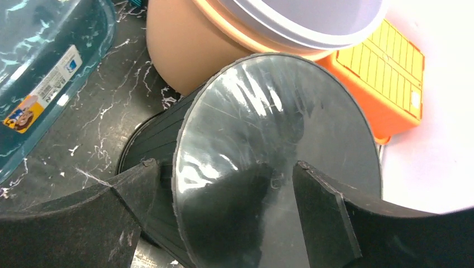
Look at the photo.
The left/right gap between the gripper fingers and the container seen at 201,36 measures 2.6 cm left.
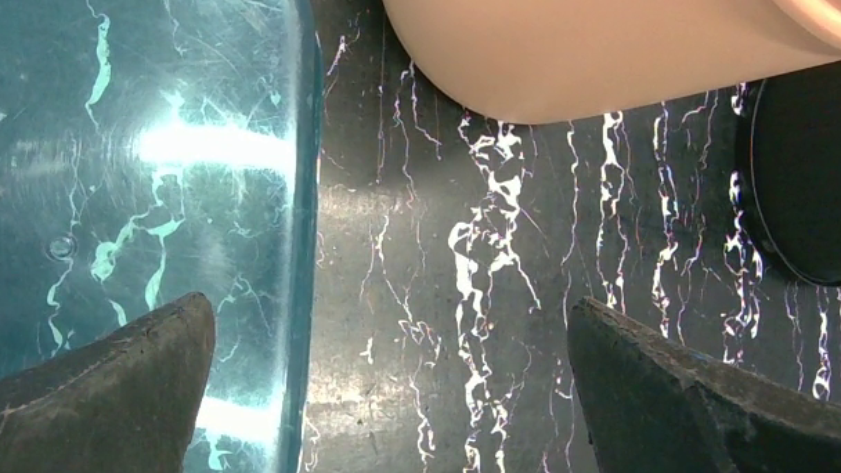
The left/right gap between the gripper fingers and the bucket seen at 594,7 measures 8.3 cm right.
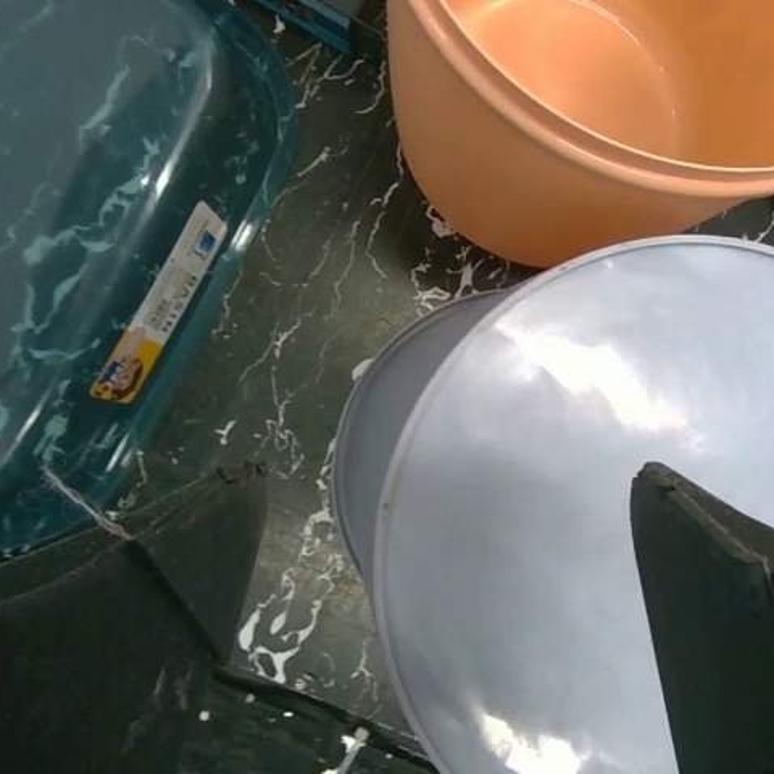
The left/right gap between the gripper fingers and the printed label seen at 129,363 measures 19.1 cm left.
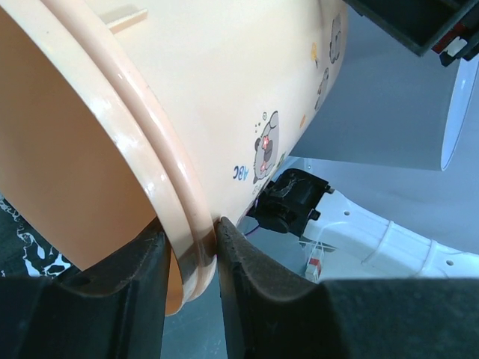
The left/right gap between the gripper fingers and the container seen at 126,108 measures 1.8 cm left.
